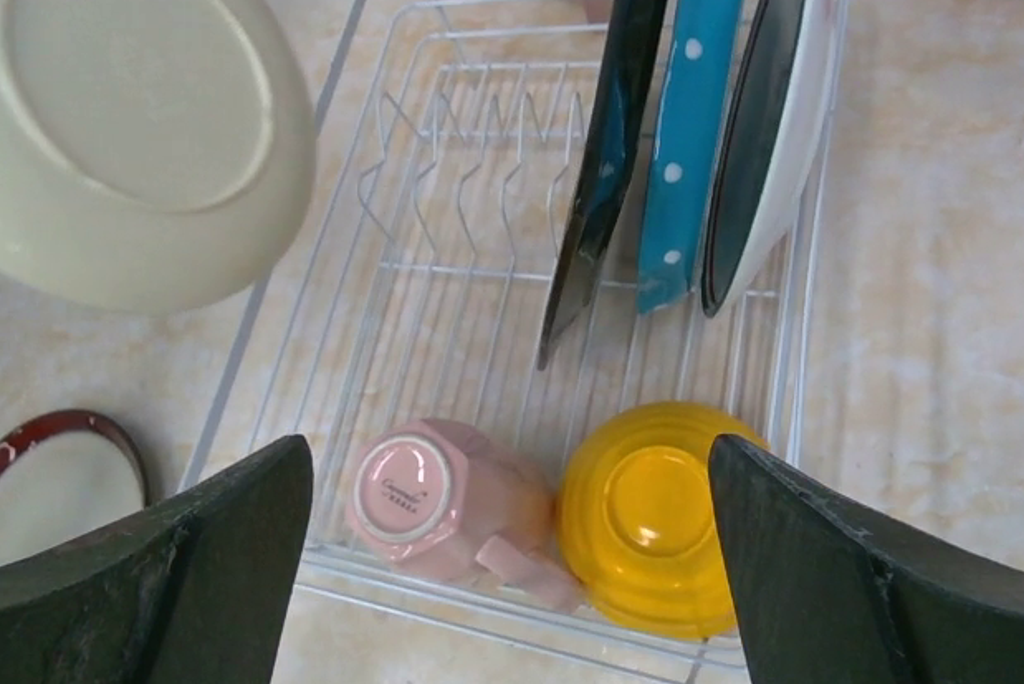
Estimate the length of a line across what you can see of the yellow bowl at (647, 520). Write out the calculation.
Physical span ≈ 11.8 cm
Edge pixels: (636, 630), (671, 400)
Span in the image = √((671 - 636)² + (630 - 400)²) = 233 px
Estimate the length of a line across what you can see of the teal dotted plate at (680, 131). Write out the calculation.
Physical span ≈ 2.5 cm
Edge pixels: (658, 124), (718, 134)
Span in the image = √((718 - 658)² + (134 - 124)²) = 61 px
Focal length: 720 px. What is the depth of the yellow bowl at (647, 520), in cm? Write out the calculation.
Depth = focal length × physical span / span in the image = 720 × 11.8 / 233 = 36.5 cm
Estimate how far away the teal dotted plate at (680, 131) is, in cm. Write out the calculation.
Depth = focal length × physical span / span in the image = 720 × 2.5 / 61 = 29.5 cm
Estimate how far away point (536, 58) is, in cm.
56.2
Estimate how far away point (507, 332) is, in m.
0.485
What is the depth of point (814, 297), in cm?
43.1
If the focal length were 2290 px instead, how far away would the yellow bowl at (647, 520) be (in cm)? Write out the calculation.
Depth = focal length × physical span / span in the image = 2290 × 11.8 / 233 = 116.0 cm
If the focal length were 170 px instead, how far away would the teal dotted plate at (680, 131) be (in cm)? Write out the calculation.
Depth = focal length × physical span / span in the image = 170 × 2.5 / 61 = 7.0 cm
